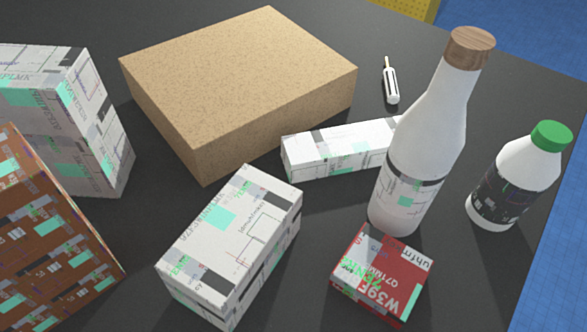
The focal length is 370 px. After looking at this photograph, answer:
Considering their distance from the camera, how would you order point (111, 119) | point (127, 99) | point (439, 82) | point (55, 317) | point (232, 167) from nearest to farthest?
point (439, 82), point (55, 317), point (111, 119), point (232, 167), point (127, 99)

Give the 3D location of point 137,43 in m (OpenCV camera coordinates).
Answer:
(-0.269, -0.212, 0.638)

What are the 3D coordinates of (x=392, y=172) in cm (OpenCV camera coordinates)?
(9.4, 0.6, 35.0)

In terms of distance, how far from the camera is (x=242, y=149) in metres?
0.45

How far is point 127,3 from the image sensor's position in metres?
0.72

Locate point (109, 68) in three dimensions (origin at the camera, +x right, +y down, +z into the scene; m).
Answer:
(-0.295, -0.155, 0.591)

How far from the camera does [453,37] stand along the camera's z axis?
25.6 cm

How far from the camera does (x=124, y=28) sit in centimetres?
66.6

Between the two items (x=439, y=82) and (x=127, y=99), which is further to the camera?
(x=127, y=99)

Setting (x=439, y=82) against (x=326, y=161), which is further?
(x=326, y=161)

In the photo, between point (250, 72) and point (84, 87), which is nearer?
point (84, 87)

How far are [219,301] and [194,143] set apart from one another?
0.18 metres

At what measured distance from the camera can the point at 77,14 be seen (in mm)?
690

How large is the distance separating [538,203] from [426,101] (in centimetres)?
26.7

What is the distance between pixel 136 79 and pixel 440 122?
1.208 feet

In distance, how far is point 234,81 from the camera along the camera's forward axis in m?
0.47

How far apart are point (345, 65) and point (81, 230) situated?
368 mm

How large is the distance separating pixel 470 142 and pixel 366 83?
17.9 centimetres

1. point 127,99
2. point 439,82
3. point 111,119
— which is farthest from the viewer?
point 127,99

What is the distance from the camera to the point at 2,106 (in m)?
0.33

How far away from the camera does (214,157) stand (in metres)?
0.43

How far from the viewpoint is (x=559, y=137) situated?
33.2cm

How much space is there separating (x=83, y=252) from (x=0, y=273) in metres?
0.06
